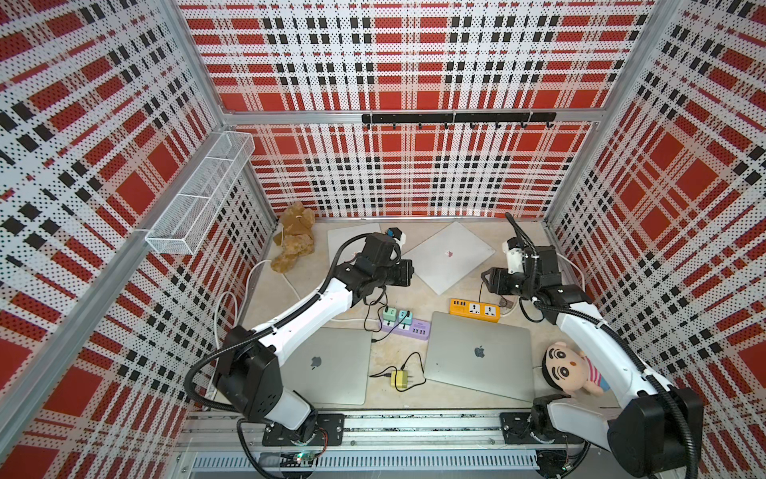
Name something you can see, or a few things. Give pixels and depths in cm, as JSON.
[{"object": "black charger cable yellow adapter", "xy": [399, 379], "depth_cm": 81.1}, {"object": "black hook rail", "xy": [447, 118], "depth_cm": 90.6}, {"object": "brown teddy bear", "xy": [296, 238], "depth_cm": 97.1}, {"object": "purple power strip", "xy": [419, 329], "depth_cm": 89.3}]
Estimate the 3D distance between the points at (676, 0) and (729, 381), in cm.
86.2
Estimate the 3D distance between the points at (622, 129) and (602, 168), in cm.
12.7
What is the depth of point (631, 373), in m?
0.436
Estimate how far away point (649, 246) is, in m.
0.785
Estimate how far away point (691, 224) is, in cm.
66.9
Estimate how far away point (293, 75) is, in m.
0.833
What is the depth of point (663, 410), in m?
0.390
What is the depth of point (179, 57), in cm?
75.9
